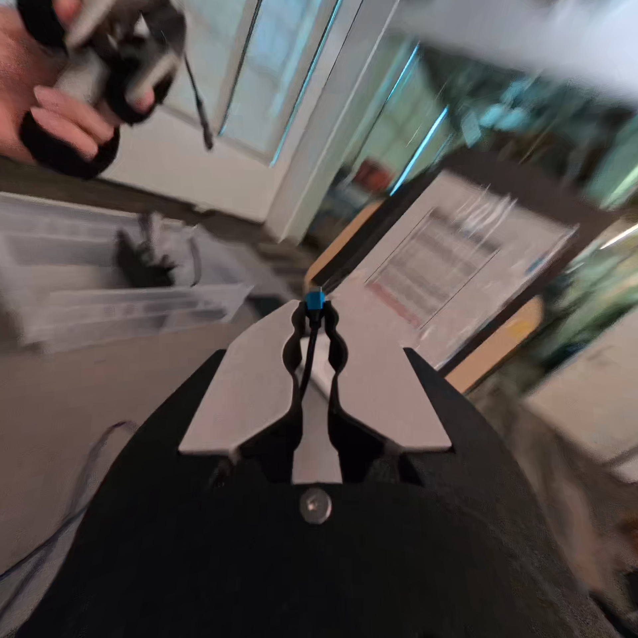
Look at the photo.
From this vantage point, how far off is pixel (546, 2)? 1.97 m
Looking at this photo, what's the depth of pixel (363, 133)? 3.88 m
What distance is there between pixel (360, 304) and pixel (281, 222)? 3.34 m
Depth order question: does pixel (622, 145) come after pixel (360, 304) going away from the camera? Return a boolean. true
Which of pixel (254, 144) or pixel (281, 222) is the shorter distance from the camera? pixel (254, 144)
